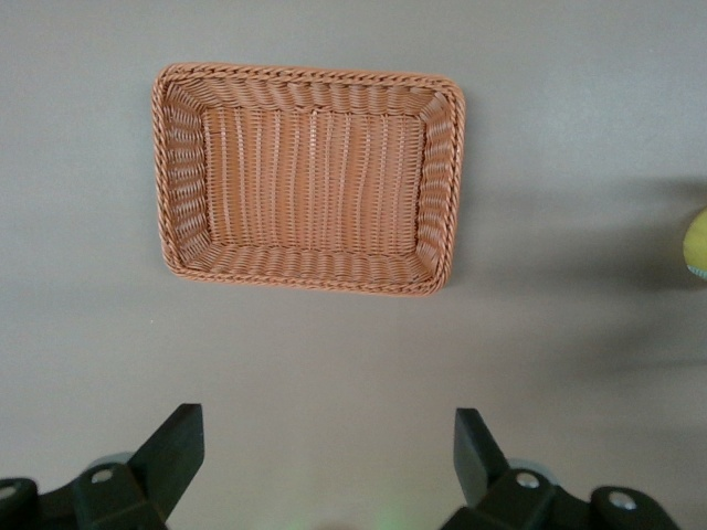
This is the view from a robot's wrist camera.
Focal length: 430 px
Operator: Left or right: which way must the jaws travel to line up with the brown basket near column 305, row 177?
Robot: To reach the brown basket near column 305, row 177, the hand has to go left.
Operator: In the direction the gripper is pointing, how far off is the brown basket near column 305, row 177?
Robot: The approach-axis offset between the TCP and the brown basket near column 305, row 177 is 38.7 cm.
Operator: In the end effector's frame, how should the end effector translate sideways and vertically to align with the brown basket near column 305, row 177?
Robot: The alignment correction needed for the brown basket near column 305, row 177 in the end effector's frame is 5.5 cm left and 14.5 cm up.
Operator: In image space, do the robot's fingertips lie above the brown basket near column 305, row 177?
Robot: No.
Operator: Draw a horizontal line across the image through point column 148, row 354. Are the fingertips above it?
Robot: No.
